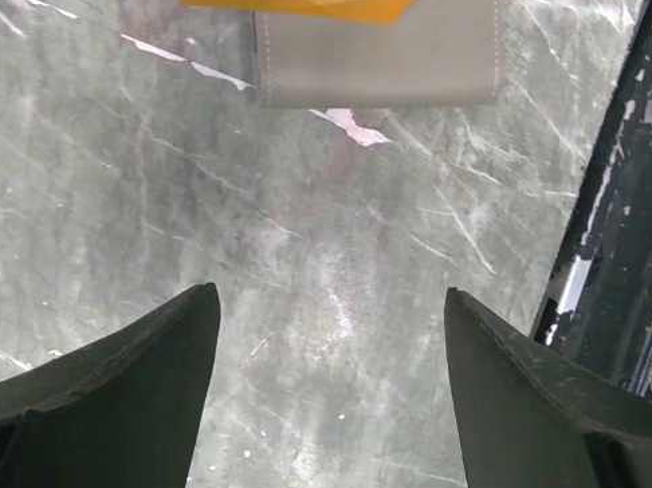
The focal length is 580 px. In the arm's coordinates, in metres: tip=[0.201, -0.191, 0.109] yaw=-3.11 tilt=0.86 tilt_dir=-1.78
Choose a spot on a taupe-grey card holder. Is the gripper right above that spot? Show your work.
Taupe-grey card holder: pixel (416, 62)
Going straight down, the gripper lands at: (275, 257)
Offset right in the image ≈ 0.056 m
Offset up in the image ≈ 0.082 m
Image right, in the arm's axes = (cos(yaw), sin(yaw)) = (cos(-3.11), sin(-3.11)) = (-1.000, -0.032)
Image up, in the arm's axes = (-sin(yaw), cos(yaw)) = (0.032, -1.000)
Move = offset right × image right + offset up × image up = 0.056 × (-1.000, -0.032) + 0.082 × (0.032, -1.000) = (-0.053, -0.084) m
Goal = tip + move = (0.201, -0.191) + (-0.053, -0.084) = (0.148, -0.275) m
Distance to move = √((-0.053)² + (-0.084)²) = 0.099 m
Lined up (within 0.02 m)? 0.099 ≥ 0.02, so no
